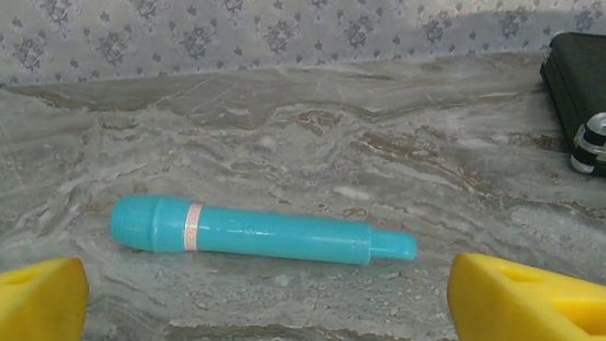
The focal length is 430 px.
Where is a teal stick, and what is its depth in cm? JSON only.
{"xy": [259, 231], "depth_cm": 32.8}
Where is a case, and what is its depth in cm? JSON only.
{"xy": [577, 78], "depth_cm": 43.3}
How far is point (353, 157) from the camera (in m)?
0.44
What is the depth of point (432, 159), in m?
0.43
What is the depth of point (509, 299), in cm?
7.1
